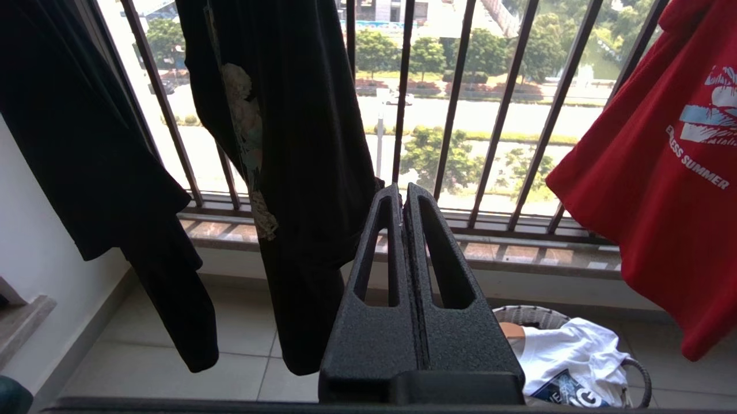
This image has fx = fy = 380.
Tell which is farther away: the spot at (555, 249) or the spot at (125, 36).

The spot at (555, 249).

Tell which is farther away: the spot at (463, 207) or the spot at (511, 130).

The spot at (463, 207).

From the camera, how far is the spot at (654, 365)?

1.24 metres.

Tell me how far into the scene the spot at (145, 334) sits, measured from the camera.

1.31 metres.

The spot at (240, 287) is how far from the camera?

1.45 metres.

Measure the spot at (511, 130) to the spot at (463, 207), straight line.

0.32 metres.

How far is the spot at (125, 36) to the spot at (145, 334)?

0.97 metres.

